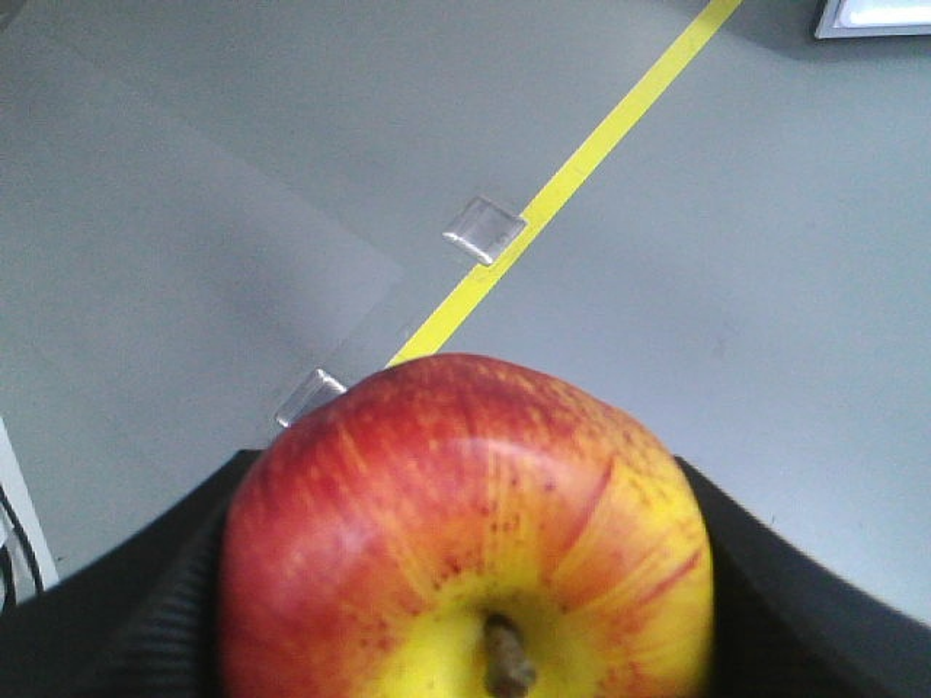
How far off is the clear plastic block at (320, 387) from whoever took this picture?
49.4 in
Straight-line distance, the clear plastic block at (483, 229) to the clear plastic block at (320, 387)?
16.6 in
